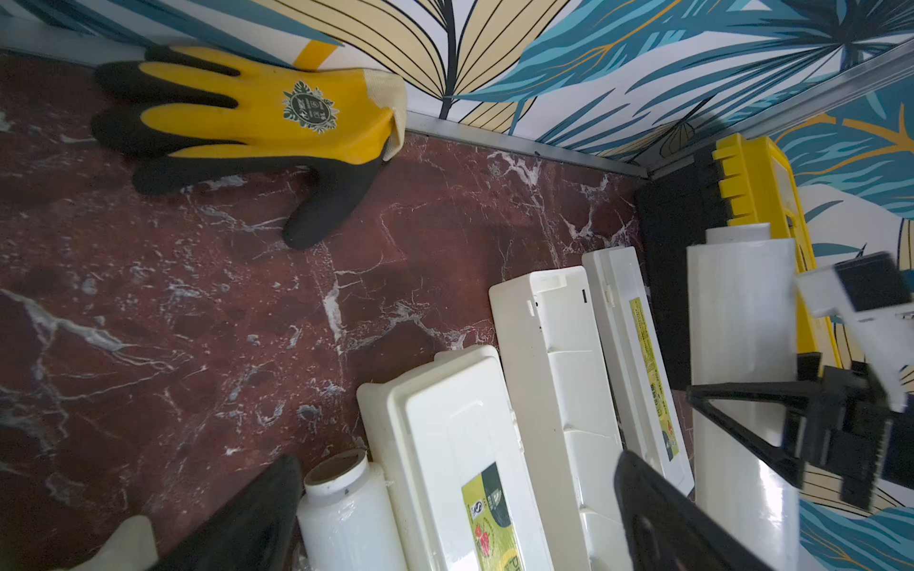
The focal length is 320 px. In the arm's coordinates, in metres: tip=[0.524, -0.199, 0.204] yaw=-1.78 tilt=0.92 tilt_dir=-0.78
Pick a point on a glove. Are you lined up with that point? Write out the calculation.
Glove: at (257, 113)
Where the gripper would land if lowered vertically: (314, 413)
Gap right in the image: about -0.065 m
Gap up in the image: about 0.194 m
Image right, in the arm's axes = (cos(yaw), sin(yaw)) = (cos(-1.78), sin(-1.78)) = (-0.208, -0.978)
Image up, in the arm's axes = (-sin(yaw), cos(yaw)) = (0.978, -0.208)
Move = gap right * image right + gap up * image up = -0.065 * (-0.208, -0.978) + 0.194 * (0.978, -0.208) = (0.203, 0.023) m
New position = tip + move = (0.524, -0.199) + (0.203, 0.023) = (0.727, -0.176) m
Distance to move = sqrt(0.203^2 + 0.023^2) = 0.204 m
Lined up (within 0.02 m)? 0.204 >= 0.02, so no
